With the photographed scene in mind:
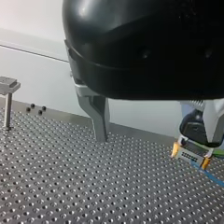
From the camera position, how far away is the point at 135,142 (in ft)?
2.27

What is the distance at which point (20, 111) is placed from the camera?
718 mm

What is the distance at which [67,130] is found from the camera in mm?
677

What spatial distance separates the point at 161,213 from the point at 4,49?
97.8 centimetres

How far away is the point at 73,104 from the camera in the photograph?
1258mm

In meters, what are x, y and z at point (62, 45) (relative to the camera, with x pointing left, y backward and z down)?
(0.227, -1.362, -0.311)

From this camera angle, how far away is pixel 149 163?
0.61 m

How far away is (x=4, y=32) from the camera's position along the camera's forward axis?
4.391 feet

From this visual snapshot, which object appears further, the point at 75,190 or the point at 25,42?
the point at 25,42

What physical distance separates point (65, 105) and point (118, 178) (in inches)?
30.51

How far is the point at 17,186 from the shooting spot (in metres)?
0.46

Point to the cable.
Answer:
(220, 182)

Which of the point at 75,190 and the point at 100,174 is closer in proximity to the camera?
the point at 75,190

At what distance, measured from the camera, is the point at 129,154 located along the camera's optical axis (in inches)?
24.73

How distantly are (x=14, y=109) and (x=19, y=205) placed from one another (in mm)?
343

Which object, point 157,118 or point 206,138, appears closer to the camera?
point 206,138

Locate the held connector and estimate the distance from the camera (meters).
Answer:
(190, 154), 0.464 meters

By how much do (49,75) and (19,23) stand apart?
359 millimetres

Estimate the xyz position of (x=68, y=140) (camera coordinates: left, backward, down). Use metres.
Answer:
(0.095, -0.631, 0.063)
